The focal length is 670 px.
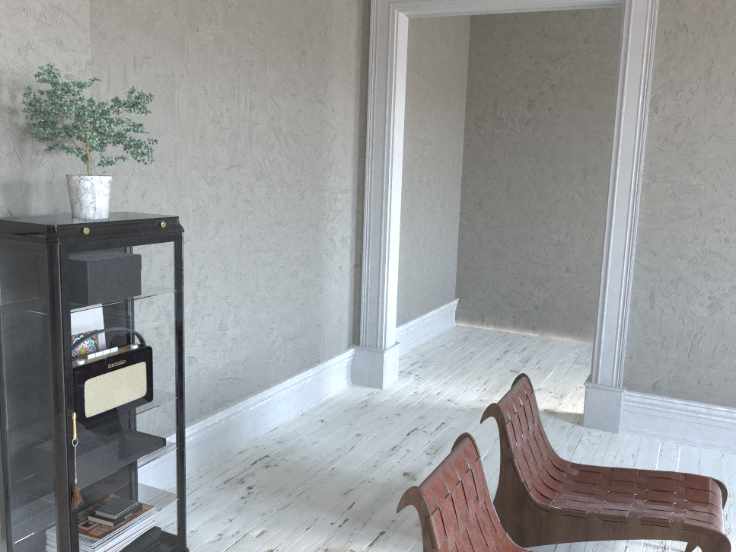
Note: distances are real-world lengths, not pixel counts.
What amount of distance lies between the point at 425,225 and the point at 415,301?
72 cm

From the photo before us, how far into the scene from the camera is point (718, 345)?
408 centimetres

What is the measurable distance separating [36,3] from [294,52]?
1945 millimetres

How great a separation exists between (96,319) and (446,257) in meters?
5.04

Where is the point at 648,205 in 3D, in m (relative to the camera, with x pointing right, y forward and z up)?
(1.77, 4.16, 0.45)

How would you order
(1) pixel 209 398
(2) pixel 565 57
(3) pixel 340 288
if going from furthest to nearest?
(2) pixel 565 57 → (3) pixel 340 288 → (1) pixel 209 398

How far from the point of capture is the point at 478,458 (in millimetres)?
2466

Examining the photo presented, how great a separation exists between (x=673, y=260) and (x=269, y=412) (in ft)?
8.92

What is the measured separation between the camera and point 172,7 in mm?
3246

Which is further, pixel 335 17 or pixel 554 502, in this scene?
pixel 335 17

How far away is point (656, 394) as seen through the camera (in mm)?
4287

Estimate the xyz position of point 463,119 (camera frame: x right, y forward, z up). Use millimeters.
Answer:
(996, 7008, 1641)

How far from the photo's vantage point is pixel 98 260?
2.24 metres

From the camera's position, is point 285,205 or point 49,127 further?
point 285,205

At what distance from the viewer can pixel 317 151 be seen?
452 cm

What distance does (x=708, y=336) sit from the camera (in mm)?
4099

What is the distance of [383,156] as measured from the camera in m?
4.93

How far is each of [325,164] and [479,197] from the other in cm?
285

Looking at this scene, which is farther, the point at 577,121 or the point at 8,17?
the point at 577,121

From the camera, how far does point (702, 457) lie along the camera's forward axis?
404 centimetres

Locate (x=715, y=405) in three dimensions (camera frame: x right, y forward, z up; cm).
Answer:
(218, 412, -81)

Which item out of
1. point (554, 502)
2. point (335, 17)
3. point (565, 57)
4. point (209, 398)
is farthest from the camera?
point (565, 57)

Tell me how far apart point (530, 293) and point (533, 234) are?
622 mm
